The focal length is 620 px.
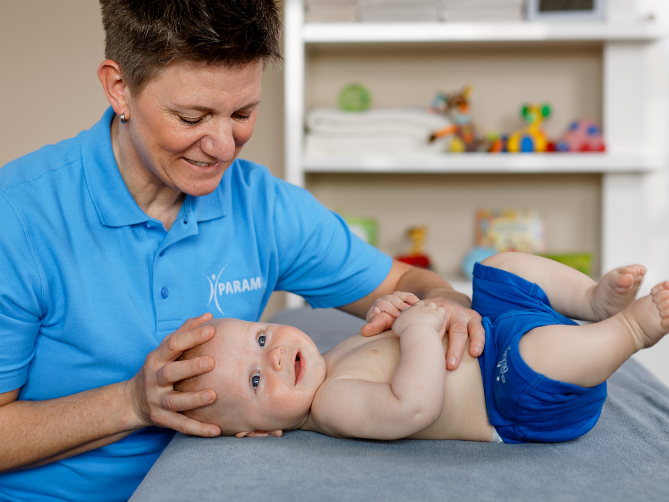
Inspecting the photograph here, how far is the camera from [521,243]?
2.48 m

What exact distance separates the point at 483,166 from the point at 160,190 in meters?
1.35

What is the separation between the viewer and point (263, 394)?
3.49 feet

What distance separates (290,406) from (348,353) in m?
0.17

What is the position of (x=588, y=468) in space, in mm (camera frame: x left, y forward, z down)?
(-365, 890, 312)

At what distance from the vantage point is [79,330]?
109 centimetres

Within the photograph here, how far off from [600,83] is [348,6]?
106 cm

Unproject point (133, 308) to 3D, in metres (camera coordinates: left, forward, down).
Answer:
(0.37, 1.12, 0.10)

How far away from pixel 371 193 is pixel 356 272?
3.95ft

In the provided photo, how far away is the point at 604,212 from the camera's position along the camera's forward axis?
2407 mm

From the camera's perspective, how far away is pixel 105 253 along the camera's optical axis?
1.12m

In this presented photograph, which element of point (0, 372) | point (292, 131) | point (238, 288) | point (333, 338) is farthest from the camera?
point (292, 131)

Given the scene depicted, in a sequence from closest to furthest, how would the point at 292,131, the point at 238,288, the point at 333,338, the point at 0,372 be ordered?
the point at 0,372
the point at 238,288
the point at 333,338
the point at 292,131

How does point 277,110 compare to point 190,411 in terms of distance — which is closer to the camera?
point 190,411

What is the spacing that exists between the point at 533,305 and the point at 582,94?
5.56 ft

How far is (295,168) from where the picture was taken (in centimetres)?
225

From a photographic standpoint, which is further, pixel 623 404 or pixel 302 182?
pixel 302 182

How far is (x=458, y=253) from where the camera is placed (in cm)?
259

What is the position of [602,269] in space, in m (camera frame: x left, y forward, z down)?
(-1.05, 2.42, 0.07)

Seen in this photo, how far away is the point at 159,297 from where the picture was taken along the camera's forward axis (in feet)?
3.79

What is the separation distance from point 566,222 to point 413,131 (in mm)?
790

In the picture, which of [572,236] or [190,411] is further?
[572,236]

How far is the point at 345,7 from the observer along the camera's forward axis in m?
2.23
